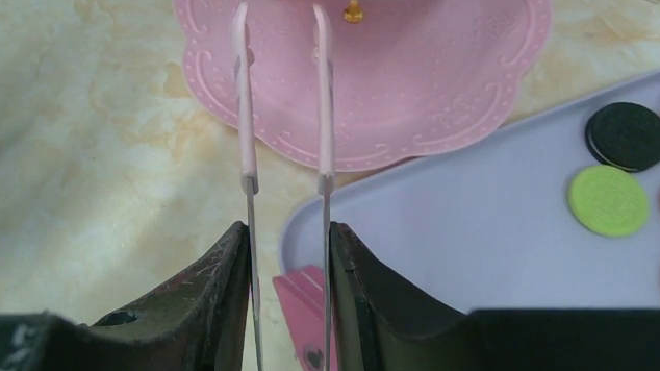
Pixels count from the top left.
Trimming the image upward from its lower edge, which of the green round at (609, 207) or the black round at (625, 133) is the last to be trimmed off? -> the black round
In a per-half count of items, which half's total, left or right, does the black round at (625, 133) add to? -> right
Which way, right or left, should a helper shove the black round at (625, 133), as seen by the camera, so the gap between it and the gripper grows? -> right
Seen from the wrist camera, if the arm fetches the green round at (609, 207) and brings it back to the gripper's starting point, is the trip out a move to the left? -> no
